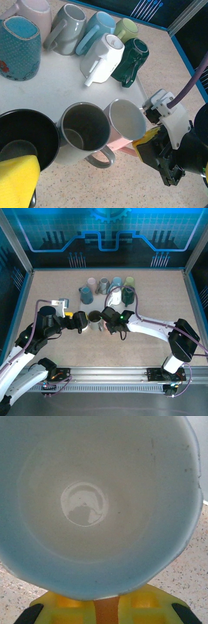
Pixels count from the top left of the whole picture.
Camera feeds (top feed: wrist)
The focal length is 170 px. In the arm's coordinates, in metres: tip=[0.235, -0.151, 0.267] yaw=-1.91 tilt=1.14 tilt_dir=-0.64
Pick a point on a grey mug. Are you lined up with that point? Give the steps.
Grey mug: pixel (85, 130)
Going straight down, the gripper lands at: (38, 196)
Offset right in the picture ≈ 0.050 m
Offset up in the picture ≈ 0.115 m
Picture right, in the arm's axes = (cos(yaw), sin(yaw)) = (cos(-1.91), sin(-1.91)) = (-0.333, -0.943)
Picture up, in the arm's axes = (-sin(yaw), cos(yaw)) = (0.943, -0.333)
Move = offset right × picture right + offset up × picture up = 0.050 × (-0.333, -0.943) + 0.115 × (0.943, -0.333) = (0.092, -0.085) m
Target = tip + move = (0.235, -0.151) + (0.092, -0.085) = (0.327, -0.236) m
Distance to move = √(0.092² + (-0.085)²) = 0.125 m
Lined up (within 0.02 m)? 0.125 ≥ 0.02, so no
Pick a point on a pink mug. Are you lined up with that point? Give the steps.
Pink mug: pixel (123, 123)
Going straight down, the gripper lands at: (38, 196)
Offset right in the picture ≈ 0.113 m
Offset up in the picture ≈ 0.129 m
Picture right, in the arm's axes = (cos(yaw), sin(yaw)) = (cos(-1.91), sin(-1.91)) = (-0.333, -0.943)
Picture up, in the arm's axes = (-sin(yaw), cos(yaw)) = (0.943, -0.333)
Move = offset right × picture right + offset up × picture up = 0.113 × (-0.333, -0.943) + 0.129 × (0.943, -0.333) = (0.084, -0.150) m
Target = tip + move = (0.235, -0.151) + (0.084, -0.150) = (0.319, -0.301) m
Distance to move = √(0.084² + (-0.150)²) = 0.172 m
Lined up (within 0.02 m)? 0.172 ≥ 0.02, so no
